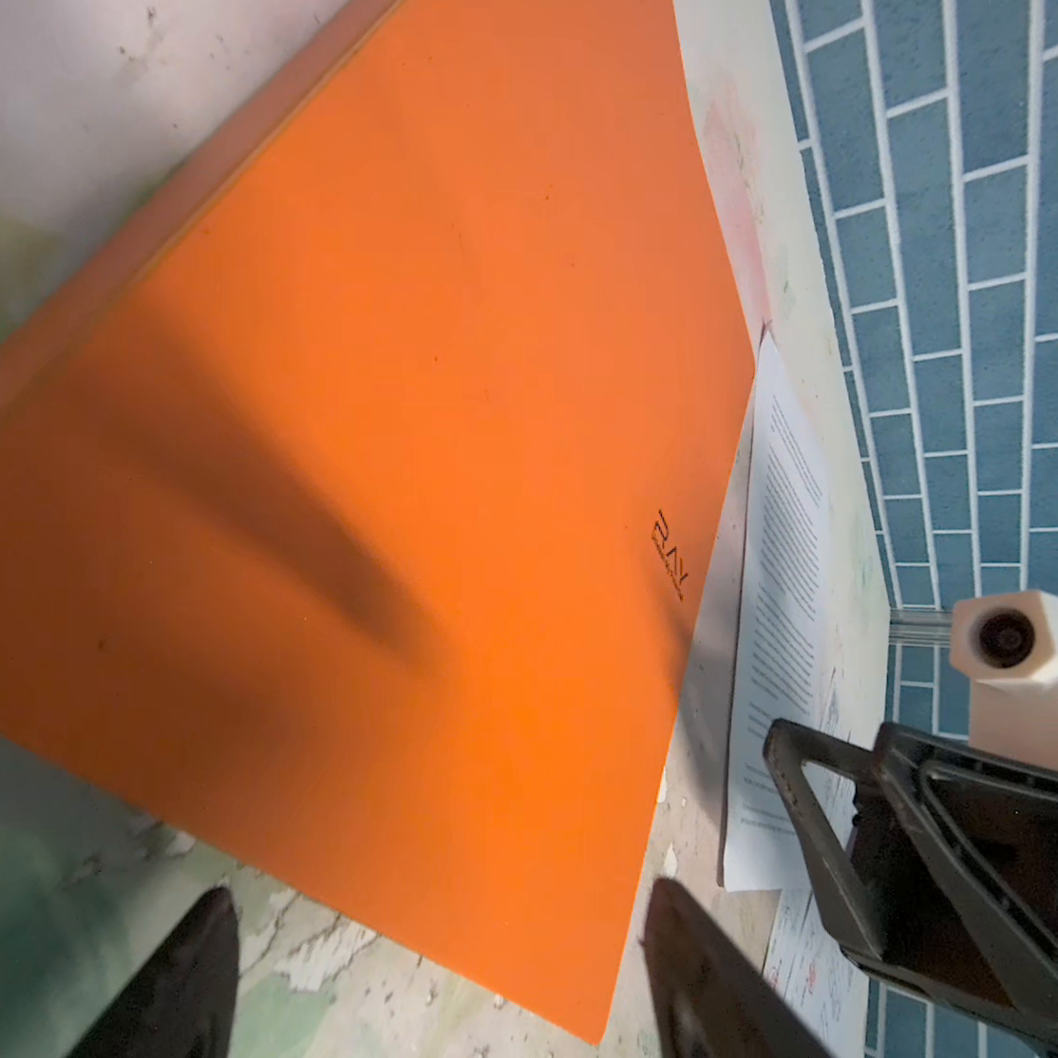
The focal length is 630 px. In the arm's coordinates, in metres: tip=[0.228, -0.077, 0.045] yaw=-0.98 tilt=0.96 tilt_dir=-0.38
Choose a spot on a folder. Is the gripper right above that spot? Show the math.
Folder: at (288, 541)
Where the gripper would land: (325, 855)
Gap right in the image ≈ -0.010 m
Gap up in the image ≈ 0.050 m
Image right, in the arm's axes = (cos(yaw), sin(yaw)) = (cos(-0.98), sin(-0.98)) = (0.557, -0.830)
Image up, in the arm's axes = (-sin(yaw), cos(yaw)) = (0.830, 0.557)
Move = gap right · image right + gap up · image up = -0.010 · (0.557, -0.830) + 0.050 · (0.830, 0.557) = (0.036, 0.036) m
New position = tip + move = (0.228, -0.077) + (0.036, 0.036) = (0.264, -0.041) m
Length of the move = √(0.036² + 0.036²) = 0.051 m
Lined up (within 0.02 m)? 0.051 ≥ 0.02, so no
